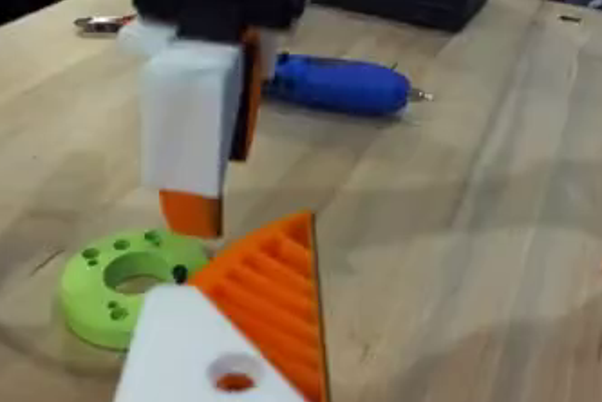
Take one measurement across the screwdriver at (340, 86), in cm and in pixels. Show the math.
Real size ~ 4.7 cm
Opposite edges: (337, 111), (344, 59)
Size in pixels = sqrt((344 - 337)**2 + (111 - 59)**2) = 52 px
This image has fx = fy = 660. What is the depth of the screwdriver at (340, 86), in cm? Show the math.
Depth = focal length * real size / size in pixels = 660 * 4.7 / 52 = 59.7 cm
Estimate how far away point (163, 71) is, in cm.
28.3
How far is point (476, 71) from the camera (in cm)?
70.1
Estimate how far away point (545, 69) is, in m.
0.716
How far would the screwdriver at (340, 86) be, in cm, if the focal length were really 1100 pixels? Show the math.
Depth = focal length * real size / size in pixels = 1100 * 4.7 / 52 = 99.4 cm
